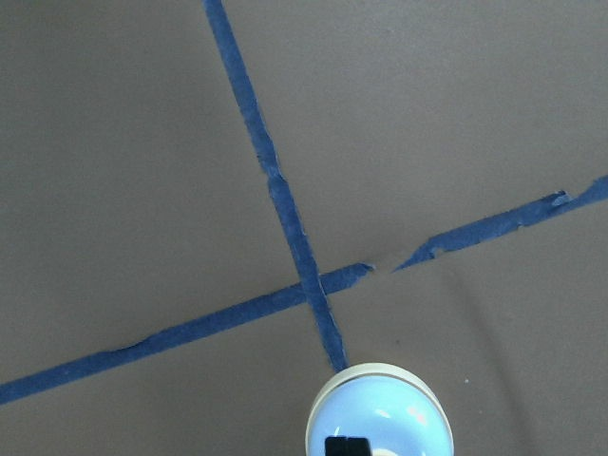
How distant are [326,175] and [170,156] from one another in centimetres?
8.2

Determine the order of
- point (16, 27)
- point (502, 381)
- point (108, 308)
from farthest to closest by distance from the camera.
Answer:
1. point (16, 27)
2. point (108, 308)
3. point (502, 381)

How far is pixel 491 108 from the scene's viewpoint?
0.694 feet

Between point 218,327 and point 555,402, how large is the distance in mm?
160

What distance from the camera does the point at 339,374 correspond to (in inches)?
8.10

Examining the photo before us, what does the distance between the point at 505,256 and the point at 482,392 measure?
6.4cm

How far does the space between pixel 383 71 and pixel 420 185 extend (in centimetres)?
6.0

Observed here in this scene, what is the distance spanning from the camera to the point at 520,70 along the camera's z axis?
8.32 inches

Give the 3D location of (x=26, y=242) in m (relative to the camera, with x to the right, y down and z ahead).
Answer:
(-0.150, 0.009, 0.236)

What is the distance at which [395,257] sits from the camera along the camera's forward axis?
211 millimetres

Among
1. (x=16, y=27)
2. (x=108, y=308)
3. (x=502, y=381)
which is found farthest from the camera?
(x=16, y=27)

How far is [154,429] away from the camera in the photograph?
0.718 feet

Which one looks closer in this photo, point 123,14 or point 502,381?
point 502,381

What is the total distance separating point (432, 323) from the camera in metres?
0.207

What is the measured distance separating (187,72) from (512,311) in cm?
20.1

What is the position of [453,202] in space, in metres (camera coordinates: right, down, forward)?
(0.071, -0.011, 0.210)

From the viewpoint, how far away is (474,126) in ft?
0.695

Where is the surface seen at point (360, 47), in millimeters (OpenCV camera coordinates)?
(28, -91, 222)

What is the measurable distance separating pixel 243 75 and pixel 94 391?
180 mm

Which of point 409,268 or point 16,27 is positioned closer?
point 409,268

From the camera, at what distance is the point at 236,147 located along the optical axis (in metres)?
0.226

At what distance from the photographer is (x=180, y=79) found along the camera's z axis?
0.232 metres

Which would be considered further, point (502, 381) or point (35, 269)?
point (35, 269)
